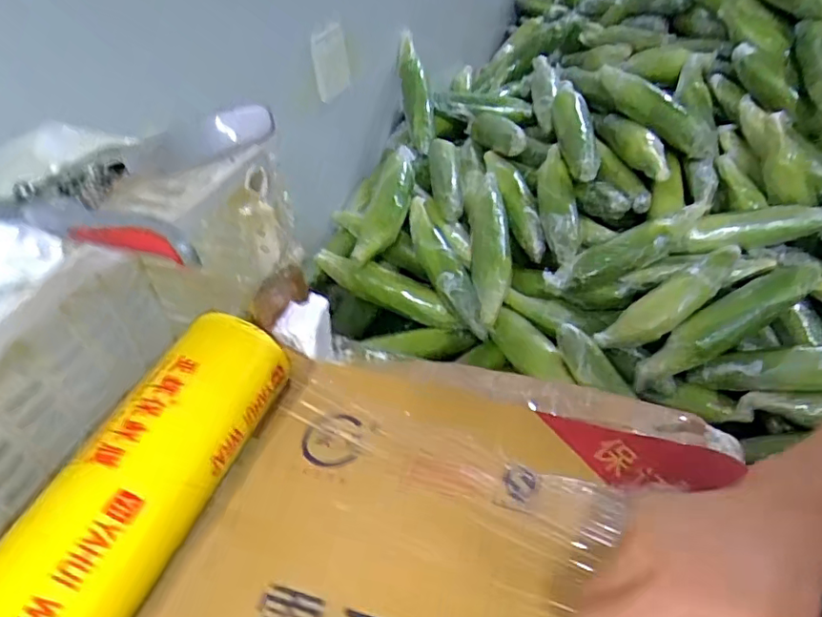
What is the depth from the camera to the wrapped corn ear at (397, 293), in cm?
82.7
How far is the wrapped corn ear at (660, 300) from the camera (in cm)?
71.3
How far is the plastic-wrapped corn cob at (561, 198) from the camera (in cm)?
83.6
